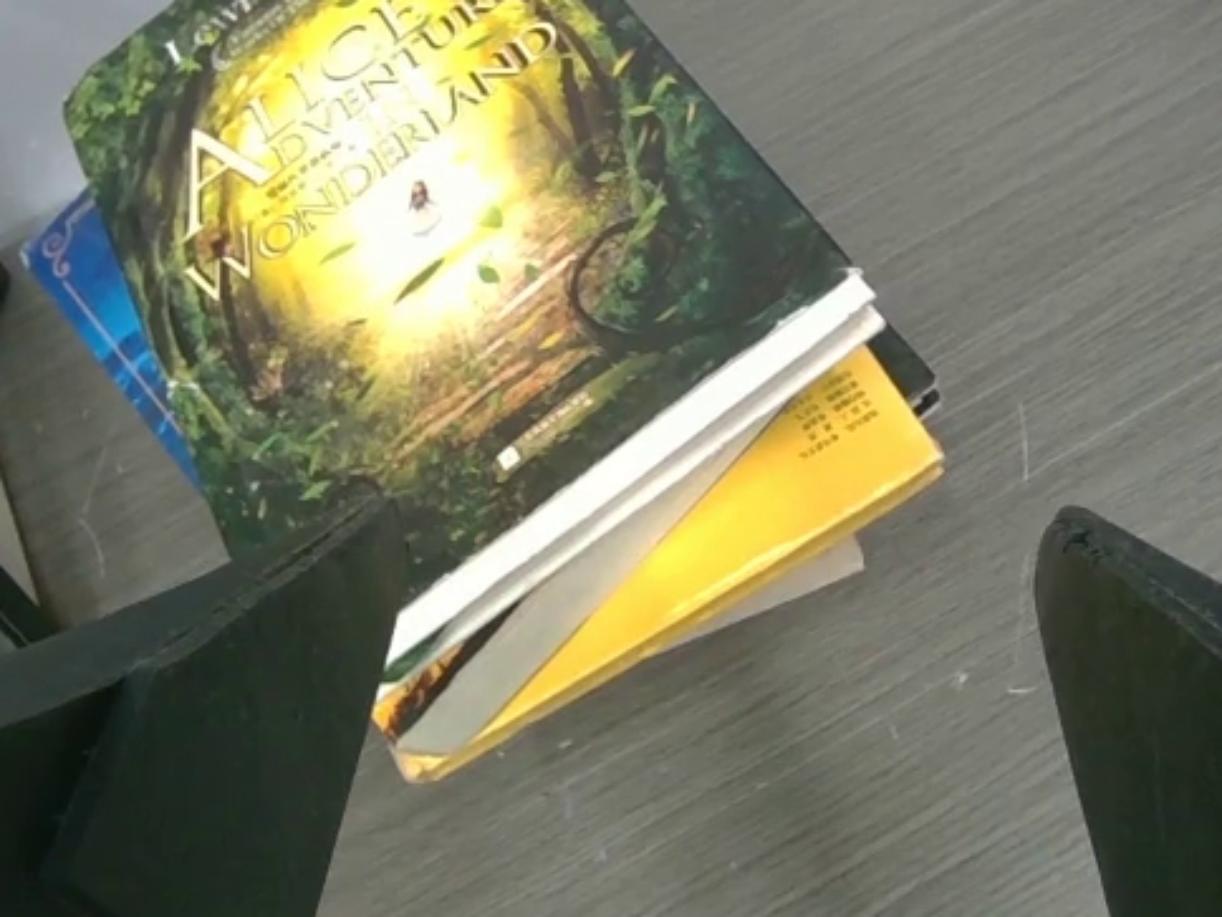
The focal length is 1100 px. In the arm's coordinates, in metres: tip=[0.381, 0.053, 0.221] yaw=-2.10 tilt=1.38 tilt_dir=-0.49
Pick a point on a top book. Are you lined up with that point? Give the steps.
Top book: at (491, 281)
Where the gripper would land if lowered vertically: (875, 774)
Error right in the picture ≈ -0.067 m
Error up in the picture ≈ 0.088 m
Picture right, in the arm's axes = (cos(yaw), sin(yaw)) = (cos(-2.10), sin(-2.10)) = (-0.505, -0.863)
Picture up, in the arm's axes = (-sin(yaw), cos(yaw)) = (0.863, -0.505)
Move = error right * picture right + error up * picture up = -0.067 * (-0.505, -0.863) + 0.088 * (0.863, -0.505) = (0.110, 0.013) m
New position = tip + move = (0.381, 0.053) + (0.110, 0.013) = (0.491, 0.066) m
Length of the move = sqrt(0.110^2 + 0.013^2) = 0.111 m
Lined up (within 0.02 m)? 0.111 >= 0.02, so no
